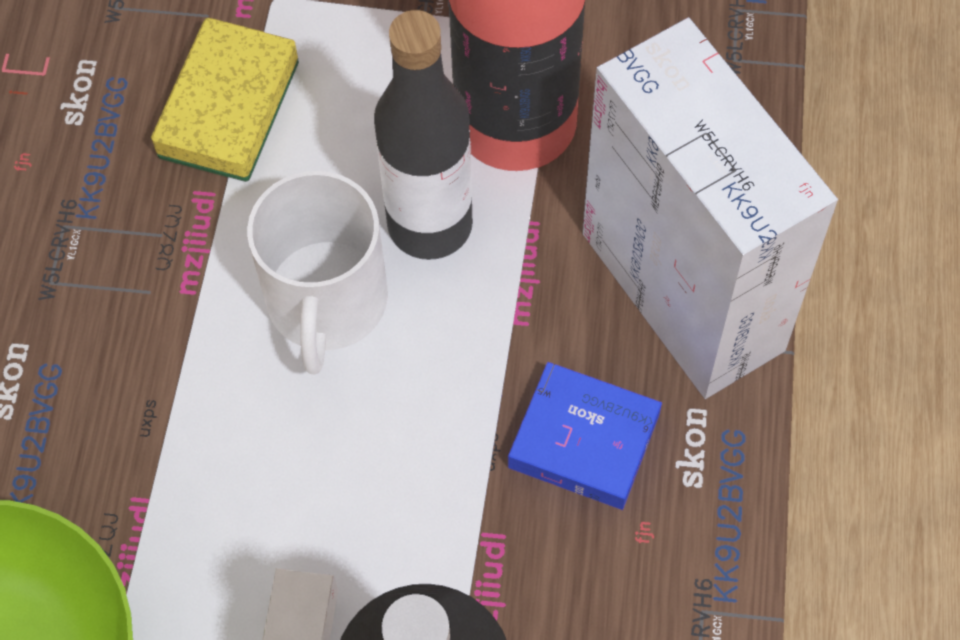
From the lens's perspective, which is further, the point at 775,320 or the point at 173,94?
the point at 173,94

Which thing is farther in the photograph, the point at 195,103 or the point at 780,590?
the point at 195,103

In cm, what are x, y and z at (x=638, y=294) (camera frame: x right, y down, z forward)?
(10.6, -1.7, 119.4)

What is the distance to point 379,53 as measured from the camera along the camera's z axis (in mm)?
1299

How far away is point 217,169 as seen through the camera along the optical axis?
1249mm

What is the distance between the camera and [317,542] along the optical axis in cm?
114.1

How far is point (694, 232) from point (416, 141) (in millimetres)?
182

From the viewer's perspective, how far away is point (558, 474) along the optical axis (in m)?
1.137

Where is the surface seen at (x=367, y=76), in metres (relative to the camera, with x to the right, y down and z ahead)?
(-0.082, -0.177, 1.291)

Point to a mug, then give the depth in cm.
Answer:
(319, 247), 122.7 cm

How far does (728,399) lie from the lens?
1.182 meters

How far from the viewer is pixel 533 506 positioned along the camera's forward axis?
115.2cm

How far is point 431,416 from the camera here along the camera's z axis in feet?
3.861

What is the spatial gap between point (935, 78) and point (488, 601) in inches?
46.03

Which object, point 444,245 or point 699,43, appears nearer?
point 699,43

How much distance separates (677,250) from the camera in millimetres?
1083

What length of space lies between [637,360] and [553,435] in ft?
0.291

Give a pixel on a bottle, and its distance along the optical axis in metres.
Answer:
(423,145), 1.095 metres

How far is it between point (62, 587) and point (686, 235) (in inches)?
17.52
